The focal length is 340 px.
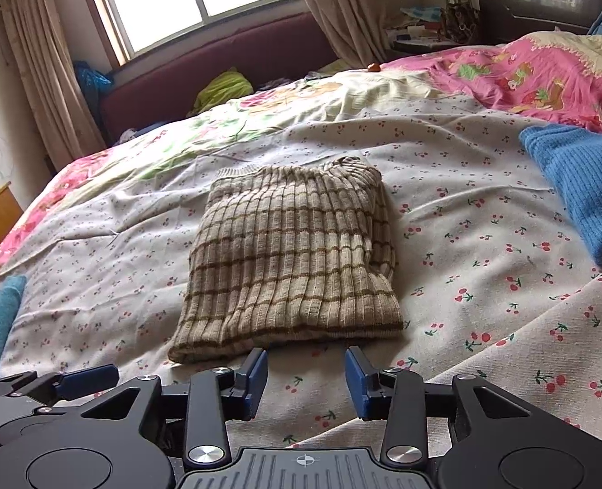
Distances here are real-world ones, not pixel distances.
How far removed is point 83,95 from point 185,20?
2.977 feet

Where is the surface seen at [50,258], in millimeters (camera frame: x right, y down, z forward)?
(-462, 15, 496)

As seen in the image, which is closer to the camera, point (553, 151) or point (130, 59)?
point (553, 151)

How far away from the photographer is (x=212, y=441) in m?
0.058

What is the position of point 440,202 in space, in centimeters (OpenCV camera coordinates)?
(14.2, -4.5, 32.4)

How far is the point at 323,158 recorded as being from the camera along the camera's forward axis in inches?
19.54

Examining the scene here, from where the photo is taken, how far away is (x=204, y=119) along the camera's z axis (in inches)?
41.81

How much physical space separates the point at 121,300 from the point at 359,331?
0.291 metres

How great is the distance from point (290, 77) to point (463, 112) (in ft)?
5.514

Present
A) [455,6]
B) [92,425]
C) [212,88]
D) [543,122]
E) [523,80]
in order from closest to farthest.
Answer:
[92,425], [543,122], [523,80], [455,6], [212,88]

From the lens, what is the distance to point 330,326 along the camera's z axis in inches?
8.49

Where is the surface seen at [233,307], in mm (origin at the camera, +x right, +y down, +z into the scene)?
(-55, 51, 267)

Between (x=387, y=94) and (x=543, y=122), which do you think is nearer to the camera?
(x=543, y=122)

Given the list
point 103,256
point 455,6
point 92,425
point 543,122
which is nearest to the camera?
point 92,425

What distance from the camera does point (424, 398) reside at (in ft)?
0.247

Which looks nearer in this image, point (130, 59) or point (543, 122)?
point (543, 122)

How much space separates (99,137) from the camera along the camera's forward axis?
2064 millimetres

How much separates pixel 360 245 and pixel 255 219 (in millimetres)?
106

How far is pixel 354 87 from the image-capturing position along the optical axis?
792 millimetres

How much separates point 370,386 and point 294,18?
88.25 inches

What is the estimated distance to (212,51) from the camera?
187.9 centimetres

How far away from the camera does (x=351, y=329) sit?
214 millimetres

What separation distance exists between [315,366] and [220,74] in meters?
2.159
